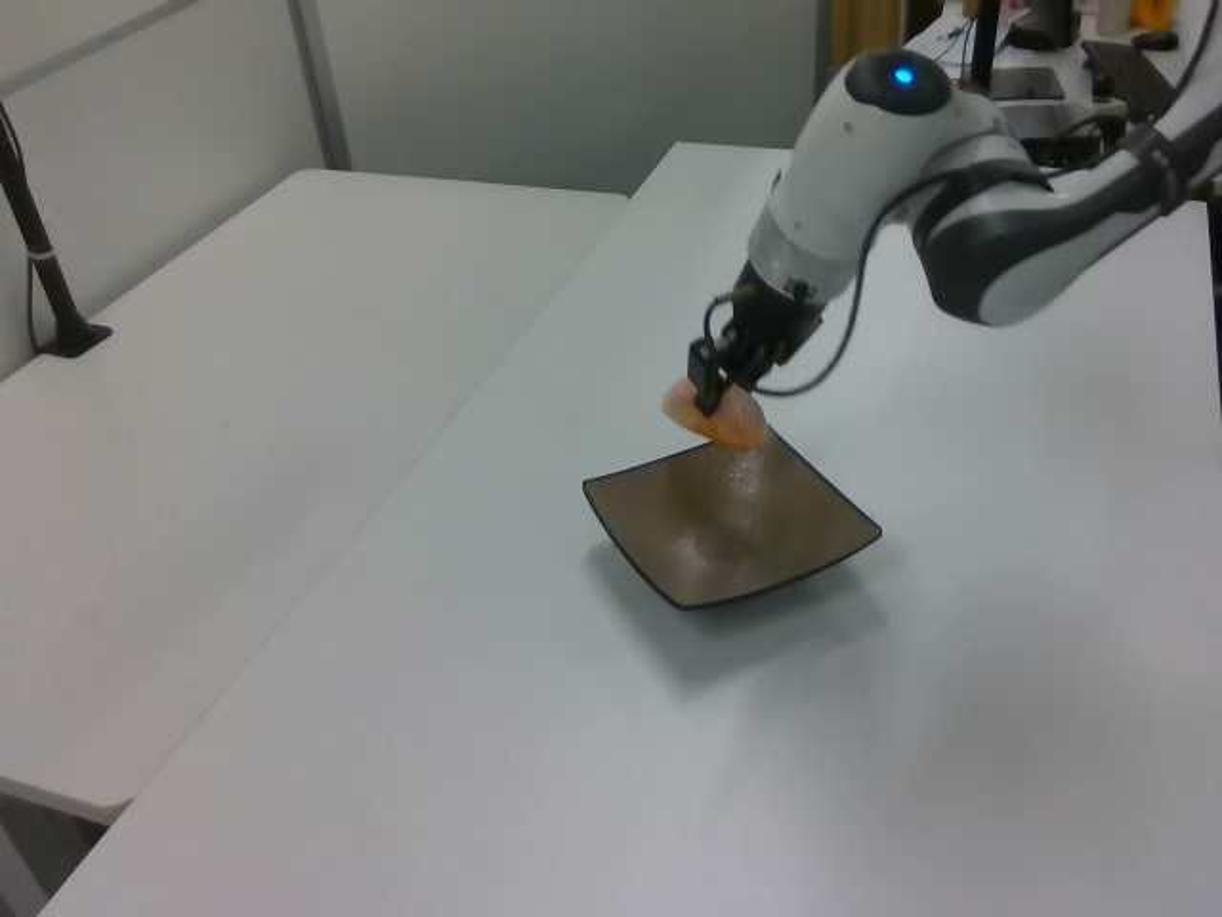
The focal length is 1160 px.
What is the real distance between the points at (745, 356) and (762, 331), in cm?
4.6
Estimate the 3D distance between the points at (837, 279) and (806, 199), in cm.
7.5
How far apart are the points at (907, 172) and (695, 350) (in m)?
0.234
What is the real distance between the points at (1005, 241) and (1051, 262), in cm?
3.7
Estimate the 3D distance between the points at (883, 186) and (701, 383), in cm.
24.7
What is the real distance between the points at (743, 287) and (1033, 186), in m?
0.230
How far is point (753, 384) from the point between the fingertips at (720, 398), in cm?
3.2
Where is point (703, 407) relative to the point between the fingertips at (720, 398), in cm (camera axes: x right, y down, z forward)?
-1.8, 1.0, -2.6
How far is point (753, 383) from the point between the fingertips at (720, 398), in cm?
3.3
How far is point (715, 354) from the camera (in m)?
0.954
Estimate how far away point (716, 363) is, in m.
0.960
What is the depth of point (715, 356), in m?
0.953
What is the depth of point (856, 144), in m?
0.782
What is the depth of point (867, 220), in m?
0.829
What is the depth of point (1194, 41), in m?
0.764
